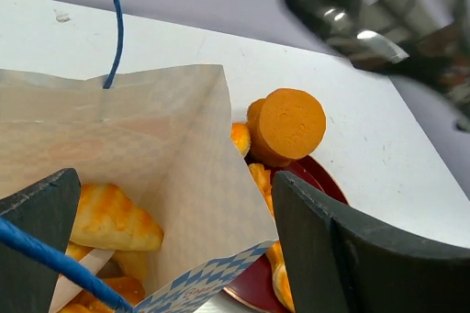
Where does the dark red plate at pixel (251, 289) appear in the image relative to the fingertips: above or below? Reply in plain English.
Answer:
The dark red plate at pixel (251, 289) appears below the fingertips in the image.
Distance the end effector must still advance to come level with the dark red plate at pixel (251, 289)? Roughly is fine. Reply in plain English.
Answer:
Approximately 64 millimetres.
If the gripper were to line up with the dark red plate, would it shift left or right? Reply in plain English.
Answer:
Right!
